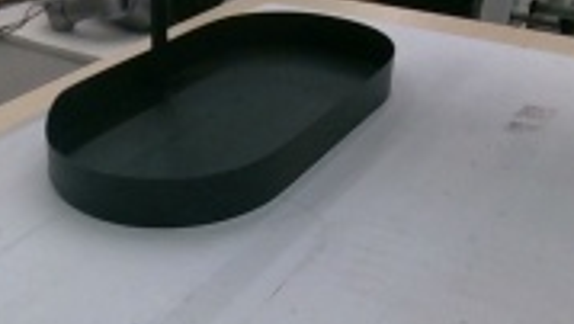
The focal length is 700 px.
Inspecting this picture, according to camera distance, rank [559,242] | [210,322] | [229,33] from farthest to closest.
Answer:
[229,33] > [559,242] > [210,322]

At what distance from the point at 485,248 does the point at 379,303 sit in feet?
0.244

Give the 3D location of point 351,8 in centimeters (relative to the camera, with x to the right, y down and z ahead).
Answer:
(6.4, -15.7, 75.3)

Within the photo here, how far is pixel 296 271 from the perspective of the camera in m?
0.335

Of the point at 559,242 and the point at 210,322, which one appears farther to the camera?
the point at 559,242

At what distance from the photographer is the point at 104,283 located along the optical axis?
321 mm

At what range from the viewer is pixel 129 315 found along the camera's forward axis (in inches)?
11.87

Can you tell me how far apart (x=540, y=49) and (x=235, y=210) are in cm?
35.9

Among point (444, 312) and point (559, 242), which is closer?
point (444, 312)

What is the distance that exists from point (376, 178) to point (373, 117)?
8.3 centimetres

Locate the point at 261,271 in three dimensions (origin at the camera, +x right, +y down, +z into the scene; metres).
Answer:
(-0.013, 0.053, 0.334)

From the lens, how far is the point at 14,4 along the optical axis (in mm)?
2801

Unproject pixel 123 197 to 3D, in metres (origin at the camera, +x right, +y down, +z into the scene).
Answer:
(-0.085, 0.018, 0.354)

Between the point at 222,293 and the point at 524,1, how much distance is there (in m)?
2.117

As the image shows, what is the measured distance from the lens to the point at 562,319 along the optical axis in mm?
312

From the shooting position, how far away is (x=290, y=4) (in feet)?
2.479

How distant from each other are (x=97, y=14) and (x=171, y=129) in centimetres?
213.6

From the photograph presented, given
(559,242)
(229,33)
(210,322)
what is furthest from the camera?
(229,33)

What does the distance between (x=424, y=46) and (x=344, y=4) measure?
0.178 m

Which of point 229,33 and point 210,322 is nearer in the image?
point 210,322

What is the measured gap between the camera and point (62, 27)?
2.523 meters

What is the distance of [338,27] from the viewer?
1.906 feet

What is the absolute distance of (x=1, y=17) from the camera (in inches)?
104.03
